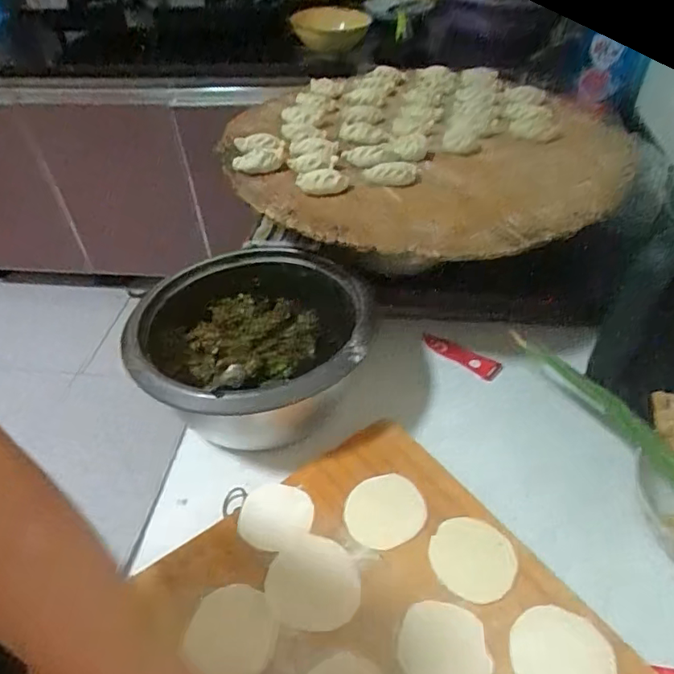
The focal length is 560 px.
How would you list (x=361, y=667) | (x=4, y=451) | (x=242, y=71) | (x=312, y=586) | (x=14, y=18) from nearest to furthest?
(x=4, y=451)
(x=361, y=667)
(x=312, y=586)
(x=242, y=71)
(x=14, y=18)

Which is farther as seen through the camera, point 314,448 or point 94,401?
point 94,401

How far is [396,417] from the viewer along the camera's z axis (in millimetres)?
587

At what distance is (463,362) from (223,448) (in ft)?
0.953

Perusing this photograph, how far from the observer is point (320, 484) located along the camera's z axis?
518 millimetres

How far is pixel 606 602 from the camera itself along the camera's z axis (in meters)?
0.497

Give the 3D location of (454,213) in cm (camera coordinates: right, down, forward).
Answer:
(12.2, -12.8, 57.7)

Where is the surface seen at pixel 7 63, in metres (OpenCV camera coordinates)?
(-0.927, -0.771, 1.563)

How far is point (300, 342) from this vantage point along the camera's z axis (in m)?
0.638

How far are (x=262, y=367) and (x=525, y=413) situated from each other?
0.289 m

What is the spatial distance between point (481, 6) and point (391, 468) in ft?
4.249

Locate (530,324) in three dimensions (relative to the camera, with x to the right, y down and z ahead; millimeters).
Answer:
(245, -16, 703)

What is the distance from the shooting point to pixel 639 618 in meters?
0.483

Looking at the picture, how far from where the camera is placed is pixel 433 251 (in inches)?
20.85

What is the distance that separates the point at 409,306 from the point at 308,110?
1.018ft

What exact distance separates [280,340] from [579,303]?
14.40 inches

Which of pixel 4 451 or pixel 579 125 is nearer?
pixel 4 451

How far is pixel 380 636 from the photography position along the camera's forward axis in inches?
16.73

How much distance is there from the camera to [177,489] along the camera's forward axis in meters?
0.557

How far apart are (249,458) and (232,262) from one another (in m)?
0.235

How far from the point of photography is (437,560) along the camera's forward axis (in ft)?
1.518

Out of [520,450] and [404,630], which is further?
[520,450]

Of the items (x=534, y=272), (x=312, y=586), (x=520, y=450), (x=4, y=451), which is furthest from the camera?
(x=534, y=272)
